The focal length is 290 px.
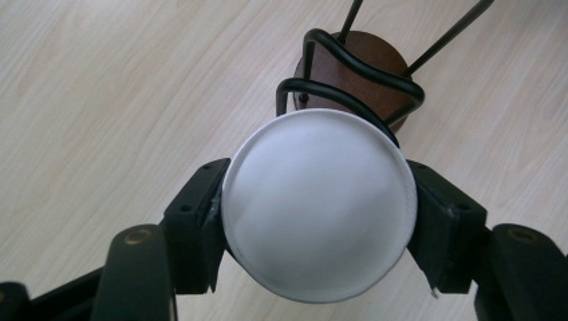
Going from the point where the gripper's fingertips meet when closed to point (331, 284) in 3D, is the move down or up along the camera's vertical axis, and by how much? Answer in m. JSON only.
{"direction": "down", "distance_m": 0.027}

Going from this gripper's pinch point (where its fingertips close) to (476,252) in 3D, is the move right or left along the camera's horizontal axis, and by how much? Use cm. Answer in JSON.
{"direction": "right", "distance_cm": 3.6}

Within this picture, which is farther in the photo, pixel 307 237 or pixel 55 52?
pixel 55 52

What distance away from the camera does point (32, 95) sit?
10.27 inches

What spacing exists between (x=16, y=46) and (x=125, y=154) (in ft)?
0.477

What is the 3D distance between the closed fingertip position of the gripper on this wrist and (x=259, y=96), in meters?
0.167

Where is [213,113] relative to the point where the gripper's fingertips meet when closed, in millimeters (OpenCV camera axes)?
(-73, -49, 149)

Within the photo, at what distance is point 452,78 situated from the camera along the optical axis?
268 millimetres

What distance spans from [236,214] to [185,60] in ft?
0.740

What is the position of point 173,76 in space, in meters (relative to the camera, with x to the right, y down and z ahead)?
(-0.100, -0.076, 0.264)

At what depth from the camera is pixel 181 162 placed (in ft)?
0.842

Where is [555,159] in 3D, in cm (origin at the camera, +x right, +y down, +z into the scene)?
(24.8, 0.0, 26.2)

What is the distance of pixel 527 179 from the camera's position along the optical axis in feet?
0.850

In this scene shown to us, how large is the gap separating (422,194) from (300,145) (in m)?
0.037

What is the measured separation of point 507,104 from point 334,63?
0.546ft

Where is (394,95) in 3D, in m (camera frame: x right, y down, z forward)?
(0.098, -0.057, 0.254)

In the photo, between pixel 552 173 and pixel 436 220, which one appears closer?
pixel 436 220

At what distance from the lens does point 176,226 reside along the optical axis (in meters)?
0.069

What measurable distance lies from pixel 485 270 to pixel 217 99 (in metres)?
0.237

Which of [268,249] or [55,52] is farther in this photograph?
[55,52]

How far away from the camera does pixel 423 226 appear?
0.081 meters

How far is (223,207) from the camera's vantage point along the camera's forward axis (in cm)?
8.2

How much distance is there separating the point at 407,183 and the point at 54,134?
29.9 cm

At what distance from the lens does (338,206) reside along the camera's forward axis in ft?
0.268

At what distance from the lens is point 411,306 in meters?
0.246
